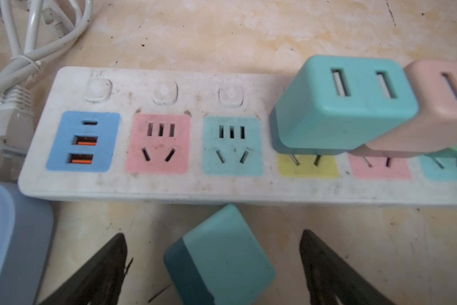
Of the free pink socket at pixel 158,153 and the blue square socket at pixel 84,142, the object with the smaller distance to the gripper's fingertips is the free pink socket.
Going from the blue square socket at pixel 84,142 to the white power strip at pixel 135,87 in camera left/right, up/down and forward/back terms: 3 centimeters right, 3 centimeters up and 1 centimeter forward.
